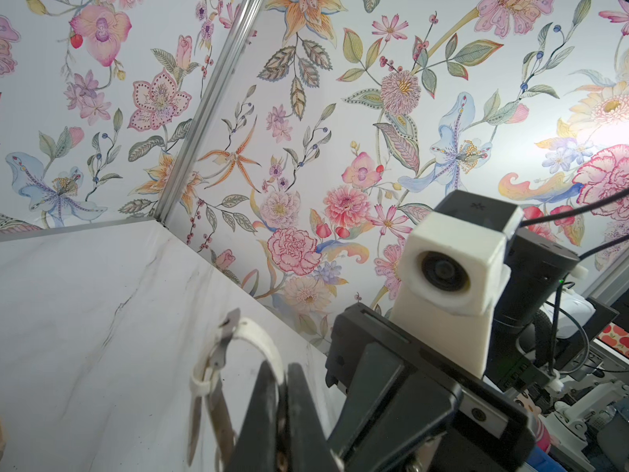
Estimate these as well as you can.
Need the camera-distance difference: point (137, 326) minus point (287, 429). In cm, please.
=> ~37.1 cm.
